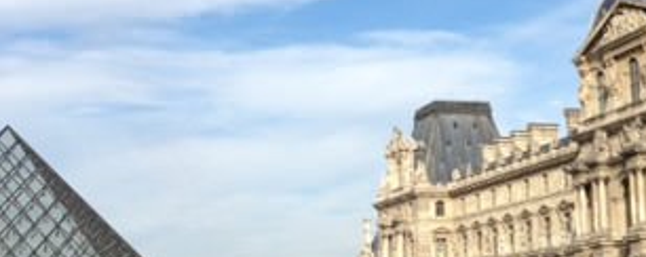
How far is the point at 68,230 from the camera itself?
45.2m

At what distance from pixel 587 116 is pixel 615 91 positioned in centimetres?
280

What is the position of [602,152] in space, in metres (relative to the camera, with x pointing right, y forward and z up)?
(11.84, 58.16, -1.03)

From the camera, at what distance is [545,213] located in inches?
2834

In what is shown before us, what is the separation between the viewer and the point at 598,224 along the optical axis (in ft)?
193

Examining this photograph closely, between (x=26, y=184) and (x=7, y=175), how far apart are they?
31.8 inches

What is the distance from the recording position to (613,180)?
57692 millimetres

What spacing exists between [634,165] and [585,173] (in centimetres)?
463

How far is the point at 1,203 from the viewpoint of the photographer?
151 ft

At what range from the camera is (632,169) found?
55084 millimetres

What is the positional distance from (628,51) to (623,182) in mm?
5450

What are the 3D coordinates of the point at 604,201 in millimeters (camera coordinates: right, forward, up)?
(11875, 57892, -3071)

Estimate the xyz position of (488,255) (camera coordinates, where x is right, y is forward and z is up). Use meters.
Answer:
(9.43, 78.54, -7.27)

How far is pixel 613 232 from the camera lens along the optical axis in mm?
57400

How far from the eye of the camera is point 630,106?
56.9 m

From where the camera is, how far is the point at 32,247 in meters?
44.8
